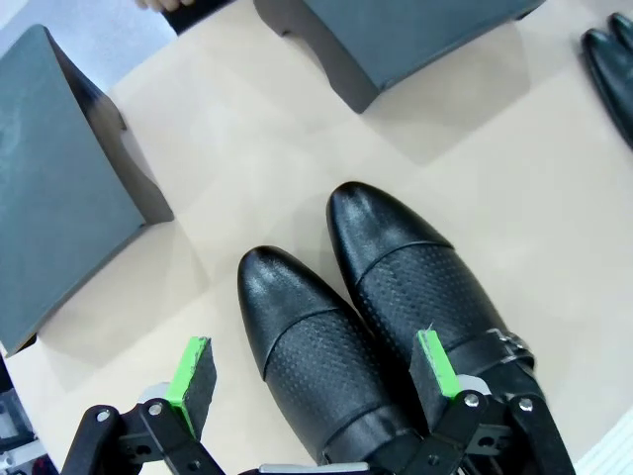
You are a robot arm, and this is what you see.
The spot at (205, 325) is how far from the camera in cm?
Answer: 28.6 cm
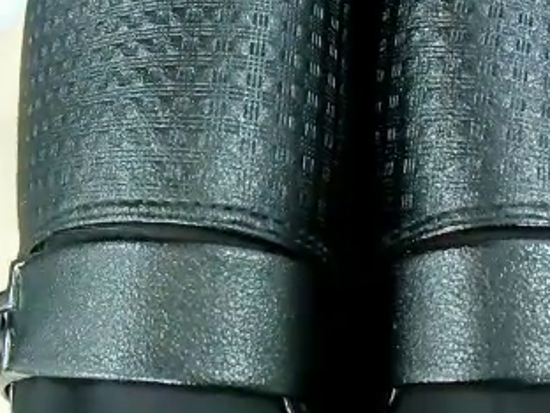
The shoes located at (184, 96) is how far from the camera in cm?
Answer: 10.4 cm
